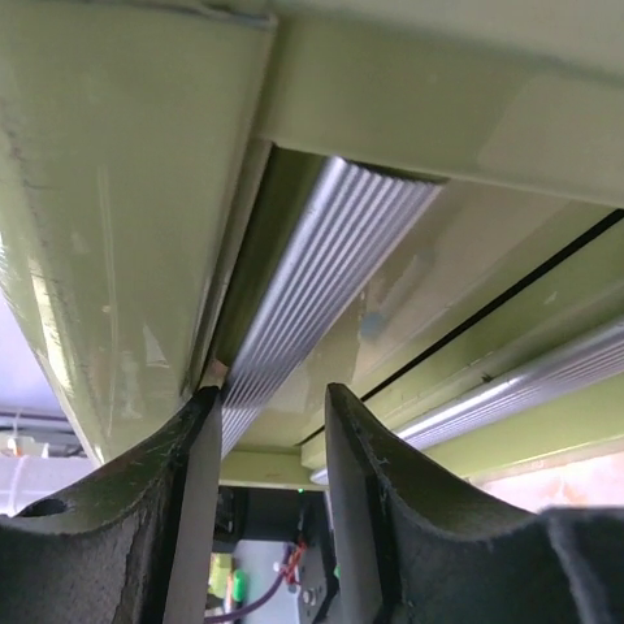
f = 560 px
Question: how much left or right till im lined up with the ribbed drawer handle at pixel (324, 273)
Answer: 10 mm right

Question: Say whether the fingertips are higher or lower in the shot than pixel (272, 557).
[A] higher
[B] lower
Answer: [A]

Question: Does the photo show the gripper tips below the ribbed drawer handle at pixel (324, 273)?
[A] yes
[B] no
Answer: [A]

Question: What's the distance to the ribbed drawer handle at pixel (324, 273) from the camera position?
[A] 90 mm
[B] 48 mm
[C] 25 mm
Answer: [A]

